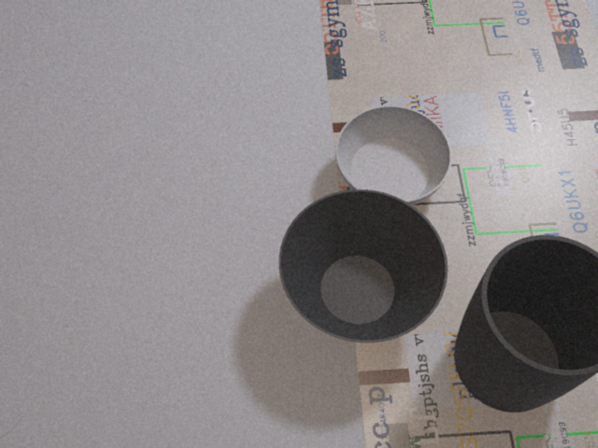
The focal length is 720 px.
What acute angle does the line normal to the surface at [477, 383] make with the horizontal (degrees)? ~4 degrees.
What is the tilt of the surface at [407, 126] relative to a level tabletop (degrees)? ~63 degrees.
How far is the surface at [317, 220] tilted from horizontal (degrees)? ~59 degrees.
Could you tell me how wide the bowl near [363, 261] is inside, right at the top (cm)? ~12.2 cm.
